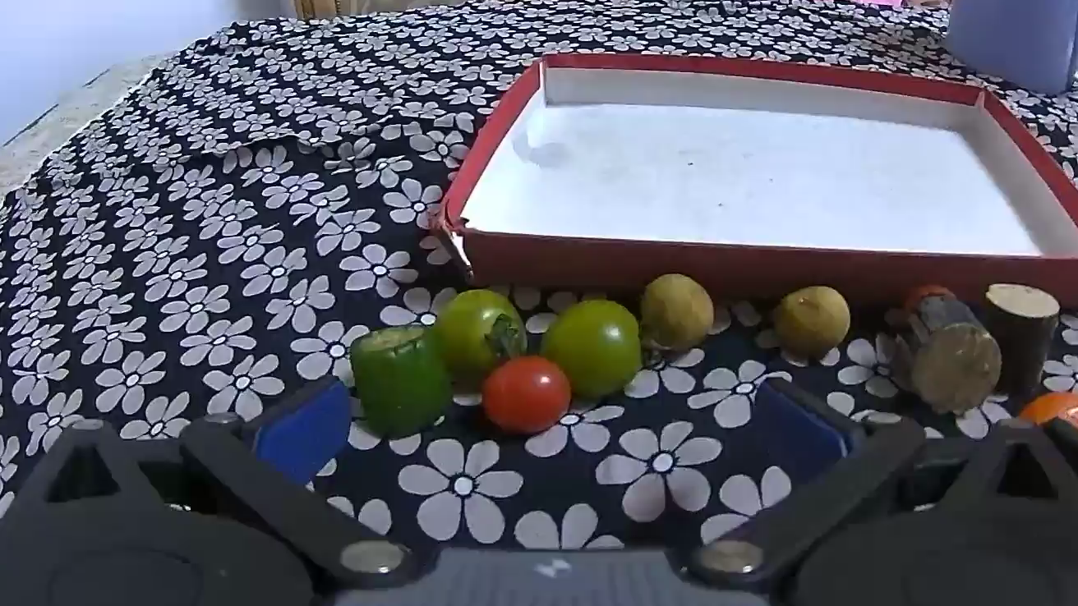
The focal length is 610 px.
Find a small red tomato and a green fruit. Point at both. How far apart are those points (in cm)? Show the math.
Small red tomato: at (528, 392), depth ≈ 18.4 cm
Green fruit: at (592, 341), depth ≈ 19.8 cm
Gap across the image ≈ 2.5 cm
Depth gap = 19.8 − 18.4 = 1.4 cm
Distance = √(gap across the image² + depth gap²) = √(2.5² + 1.4²) = 2.9 cm
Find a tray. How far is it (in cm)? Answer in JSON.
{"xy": [610, 170], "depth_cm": 32.9}
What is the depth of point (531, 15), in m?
0.627
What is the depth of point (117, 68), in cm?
67.8
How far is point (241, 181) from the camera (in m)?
0.356
